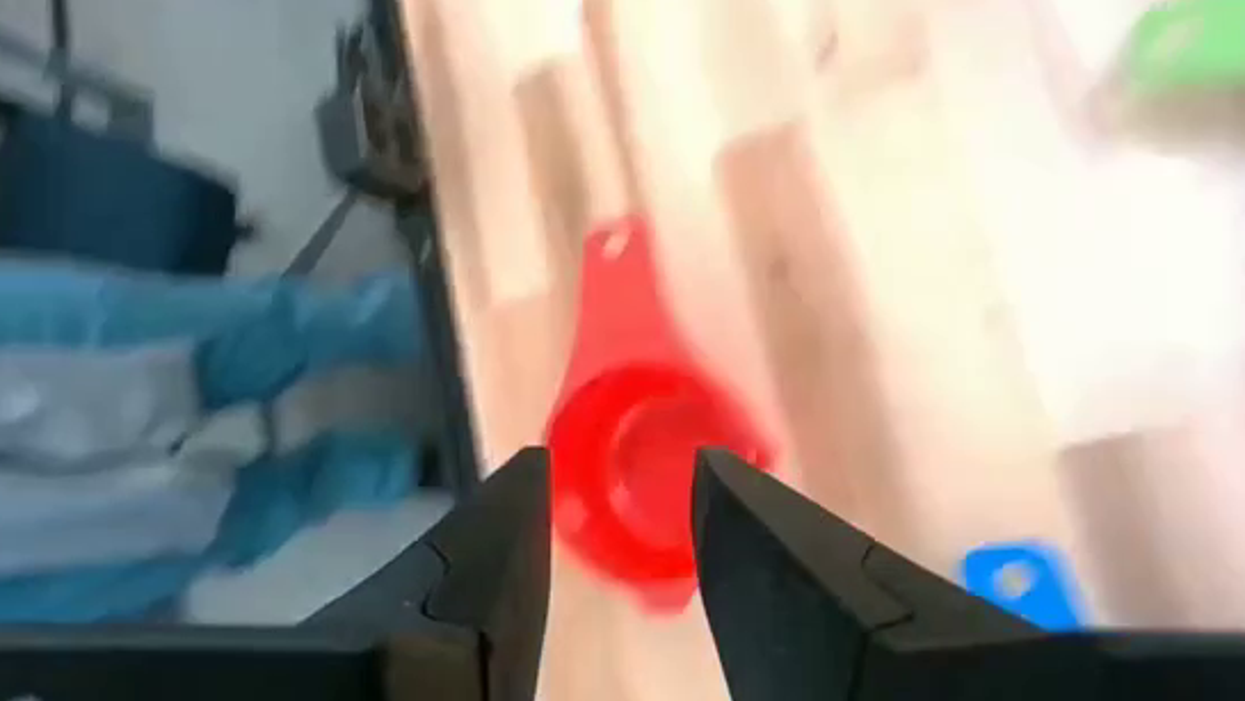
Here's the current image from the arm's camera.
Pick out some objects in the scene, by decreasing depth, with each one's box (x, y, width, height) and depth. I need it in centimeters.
1. black metal clamp: [315, 23, 112, 178]; 34.8 cm
2. red measuring cup: [546, 215, 224, 395]; 29.2 cm
3. blue plastic handle: [962, 543, 119, 89]; 23.2 cm

